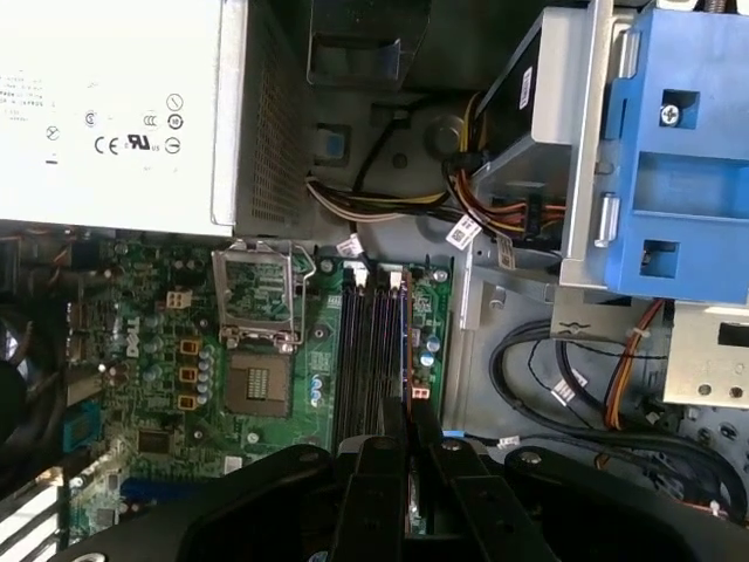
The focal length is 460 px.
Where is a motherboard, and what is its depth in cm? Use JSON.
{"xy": [238, 354], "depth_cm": 29.6}
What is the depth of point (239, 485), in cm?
9.7
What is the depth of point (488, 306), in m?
0.306
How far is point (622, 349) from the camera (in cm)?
24.9
